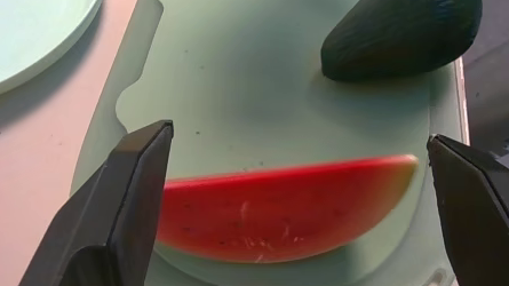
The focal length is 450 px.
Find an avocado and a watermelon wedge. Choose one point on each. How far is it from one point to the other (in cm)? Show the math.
Avocado: at (414, 23), depth ≈ 24.5 cm
Watermelon wedge: at (277, 215), depth ≈ 16.8 cm
Difference across the image ≈ 11.7 cm
Depth difference = 24.5 - 16.8 = 7.7 cm
Distance = sqrt(difference across the image^2 + depth difference^2) = sqrt(11.7^2 + 7.7^2) = 14.0 cm
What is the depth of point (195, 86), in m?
0.283
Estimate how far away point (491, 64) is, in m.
0.500
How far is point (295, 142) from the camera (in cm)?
26.0
